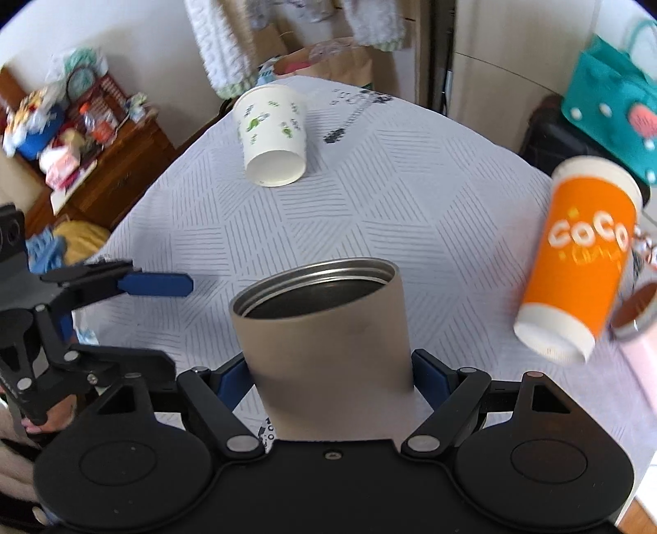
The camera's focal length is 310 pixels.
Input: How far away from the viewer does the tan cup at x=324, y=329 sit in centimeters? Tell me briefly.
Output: Roughly 9.5 cm from the viewpoint.
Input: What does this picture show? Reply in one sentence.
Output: A black gripper with blue pads holds a tan metal tumbler at a table covered with a patterned light cloth, with two other cups nearby.
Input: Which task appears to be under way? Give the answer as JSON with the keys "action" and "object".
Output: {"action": "grasping", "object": "tan metal tumbler"}
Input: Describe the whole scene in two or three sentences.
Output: A table with a light, line-patterned cloth holds a white cup with small green prints and an orange cup with white lettering, while a black gripper grasps a tan metal tumbler in front. Behind the table are a wooden cabinet piled with assorted items, a brown paper bag and some pale hanging fabric. A teal bag with white dots sits on the right.
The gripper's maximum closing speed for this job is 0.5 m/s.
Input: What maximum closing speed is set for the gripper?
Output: The maximum closing speed is set to 0.5 m/s.
